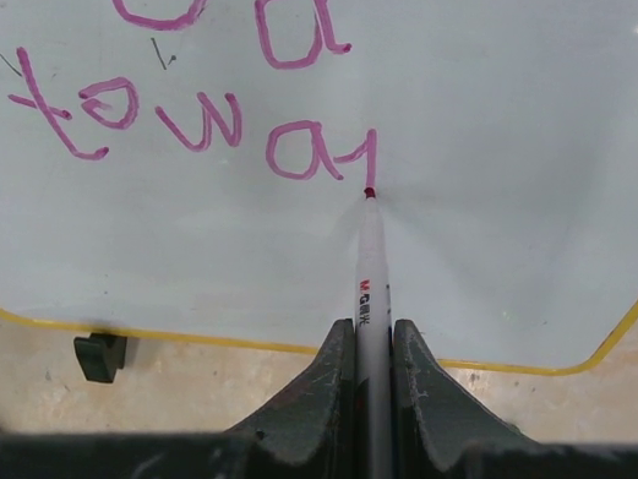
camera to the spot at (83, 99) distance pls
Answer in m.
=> 0.173 metres.
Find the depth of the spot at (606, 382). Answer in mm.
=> 274 millimetres.
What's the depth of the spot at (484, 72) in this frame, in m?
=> 0.143 metres.
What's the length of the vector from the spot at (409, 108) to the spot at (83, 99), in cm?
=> 9.9 centimetres.
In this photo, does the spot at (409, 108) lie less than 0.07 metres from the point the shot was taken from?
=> No.
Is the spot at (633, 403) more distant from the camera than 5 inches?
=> Yes.
